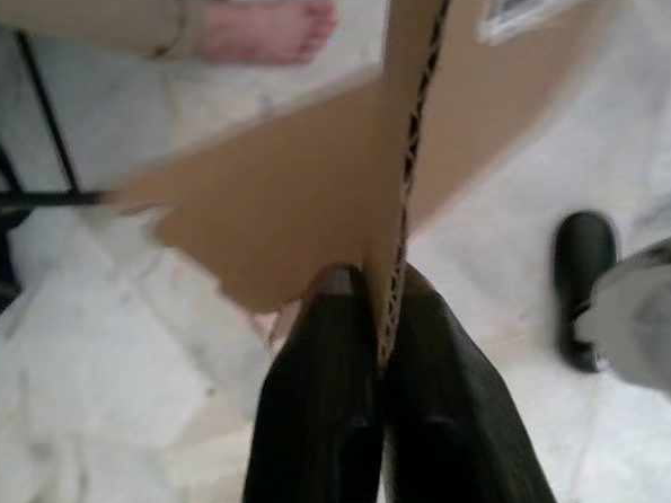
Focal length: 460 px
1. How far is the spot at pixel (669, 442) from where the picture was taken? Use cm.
54.5 cm
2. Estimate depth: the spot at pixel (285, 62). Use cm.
63.3 cm
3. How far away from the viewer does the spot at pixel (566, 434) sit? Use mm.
580 mm
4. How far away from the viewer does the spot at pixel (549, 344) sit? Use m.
0.584 m
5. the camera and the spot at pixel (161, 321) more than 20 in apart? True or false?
true
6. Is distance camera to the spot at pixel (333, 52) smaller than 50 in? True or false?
true
